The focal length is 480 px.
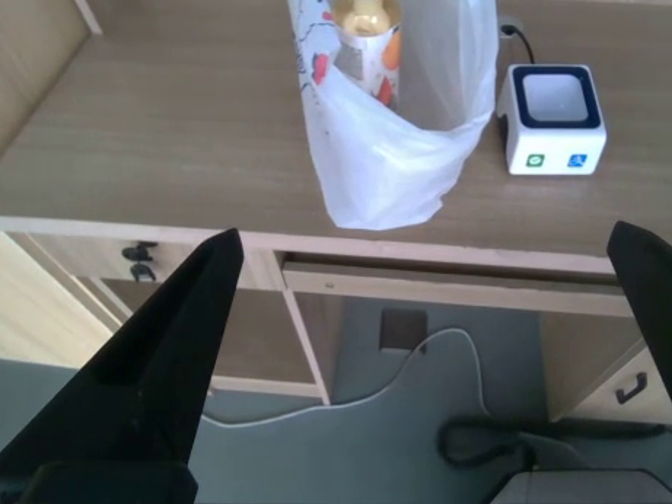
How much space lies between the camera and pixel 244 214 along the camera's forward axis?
0.490m

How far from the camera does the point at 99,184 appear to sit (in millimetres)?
526

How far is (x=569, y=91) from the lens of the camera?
485 millimetres

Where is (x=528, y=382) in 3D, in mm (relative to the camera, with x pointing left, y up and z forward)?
(-425, -291, 1046)

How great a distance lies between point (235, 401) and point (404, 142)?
882 mm

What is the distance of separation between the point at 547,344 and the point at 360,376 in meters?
0.421

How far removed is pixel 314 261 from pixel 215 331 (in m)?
0.456

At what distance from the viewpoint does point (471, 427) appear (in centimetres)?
100.2

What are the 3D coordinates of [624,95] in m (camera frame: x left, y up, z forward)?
(-0.351, 0.191, 0.569)

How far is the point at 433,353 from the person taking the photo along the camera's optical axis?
1104mm

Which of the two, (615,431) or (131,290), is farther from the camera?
(615,431)

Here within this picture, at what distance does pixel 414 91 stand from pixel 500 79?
13.0 cm

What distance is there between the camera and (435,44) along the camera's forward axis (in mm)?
500

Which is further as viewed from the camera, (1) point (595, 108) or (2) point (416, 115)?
(2) point (416, 115)

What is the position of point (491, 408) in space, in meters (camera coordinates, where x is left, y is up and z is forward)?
(-0.334, -0.339, 1.021)

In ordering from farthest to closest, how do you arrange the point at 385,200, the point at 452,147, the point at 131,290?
1. the point at 131,290
2. the point at 385,200
3. the point at 452,147

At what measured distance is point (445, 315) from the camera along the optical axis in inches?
45.77

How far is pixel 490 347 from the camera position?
1100 mm

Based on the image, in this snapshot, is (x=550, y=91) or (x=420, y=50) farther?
(x=420, y=50)

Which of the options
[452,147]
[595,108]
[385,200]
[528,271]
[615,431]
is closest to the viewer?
[452,147]

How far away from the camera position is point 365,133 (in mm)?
358

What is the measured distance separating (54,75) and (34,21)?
6.2cm

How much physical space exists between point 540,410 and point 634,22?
2.474 feet
